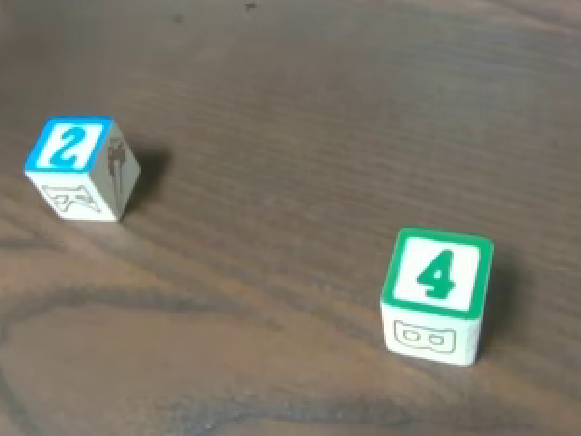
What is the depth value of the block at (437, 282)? 187 mm
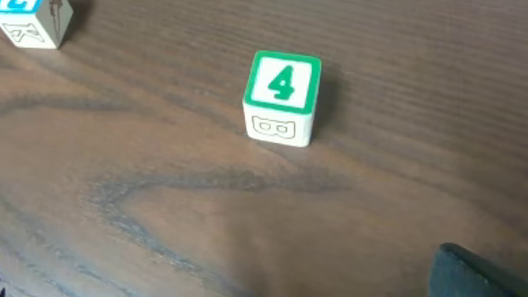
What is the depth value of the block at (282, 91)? 187 mm
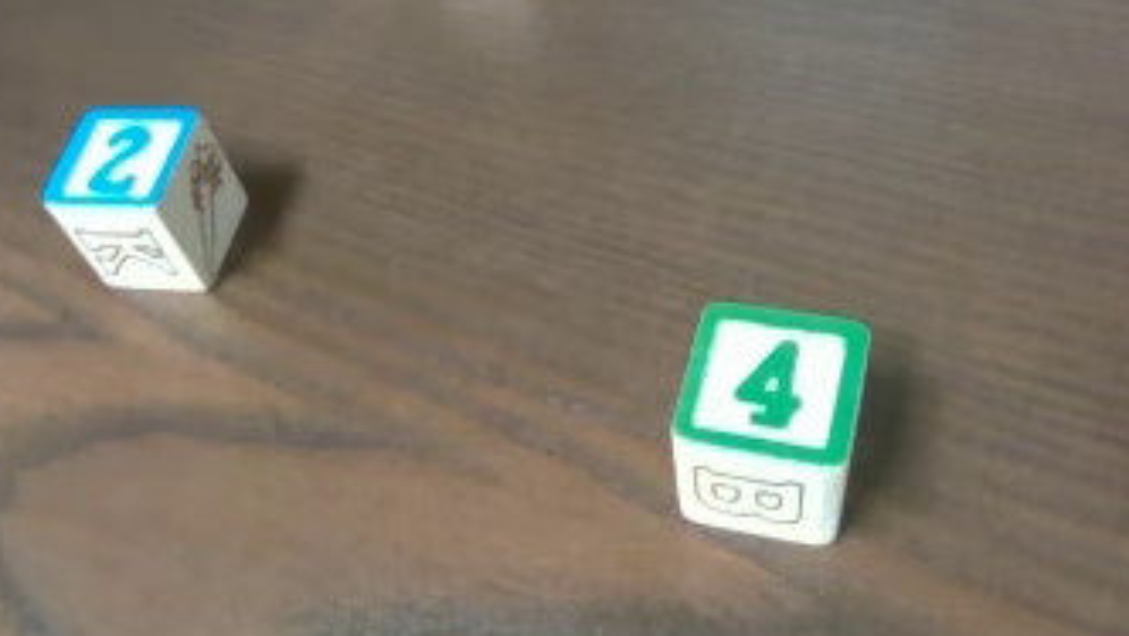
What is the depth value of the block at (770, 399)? 187 mm
